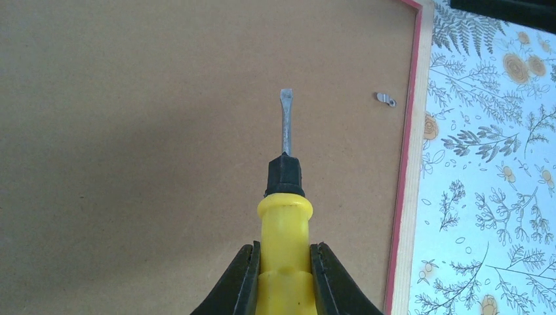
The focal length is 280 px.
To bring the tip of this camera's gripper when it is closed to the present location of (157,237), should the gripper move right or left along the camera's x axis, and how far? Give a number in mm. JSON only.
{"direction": "left", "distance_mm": 77}

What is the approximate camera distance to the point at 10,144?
16.6cm

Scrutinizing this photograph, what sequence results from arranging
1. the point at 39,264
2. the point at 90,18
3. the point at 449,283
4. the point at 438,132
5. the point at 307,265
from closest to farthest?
1. the point at 307,265
2. the point at 39,264
3. the point at 90,18
4. the point at 449,283
5. the point at 438,132

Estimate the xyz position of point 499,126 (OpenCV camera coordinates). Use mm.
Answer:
(236, -32, 300)

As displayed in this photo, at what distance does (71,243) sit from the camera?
162mm

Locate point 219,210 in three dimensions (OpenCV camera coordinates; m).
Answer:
(-0.039, 0.036, 0.189)

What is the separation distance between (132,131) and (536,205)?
0.38 m

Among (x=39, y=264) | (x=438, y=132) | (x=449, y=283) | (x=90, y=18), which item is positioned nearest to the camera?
(x=39, y=264)

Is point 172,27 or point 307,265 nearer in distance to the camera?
point 307,265

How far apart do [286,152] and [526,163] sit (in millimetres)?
317

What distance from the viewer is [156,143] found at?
19.0 centimetres

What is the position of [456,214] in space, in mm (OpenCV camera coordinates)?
(159, 52, 253)

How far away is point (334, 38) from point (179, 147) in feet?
0.55

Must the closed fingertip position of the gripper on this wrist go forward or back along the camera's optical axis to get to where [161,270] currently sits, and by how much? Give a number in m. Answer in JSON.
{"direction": "forward", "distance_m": 0.074}

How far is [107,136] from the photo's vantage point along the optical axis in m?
0.18

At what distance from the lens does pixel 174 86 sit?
0.20 m

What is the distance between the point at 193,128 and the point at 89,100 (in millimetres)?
68

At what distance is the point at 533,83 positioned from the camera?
337mm

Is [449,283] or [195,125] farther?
[449,283]

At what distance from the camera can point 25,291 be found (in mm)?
151

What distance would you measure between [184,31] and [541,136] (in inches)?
15.34

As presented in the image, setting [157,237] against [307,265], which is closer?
[307,265]

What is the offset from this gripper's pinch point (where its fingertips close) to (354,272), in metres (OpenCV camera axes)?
(0.053, 0.050, 0.112)

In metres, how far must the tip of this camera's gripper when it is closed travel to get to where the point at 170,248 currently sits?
0.11

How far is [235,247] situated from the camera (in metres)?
0.18

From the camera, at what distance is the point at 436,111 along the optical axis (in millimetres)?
279

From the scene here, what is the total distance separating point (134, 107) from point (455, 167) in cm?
27.8
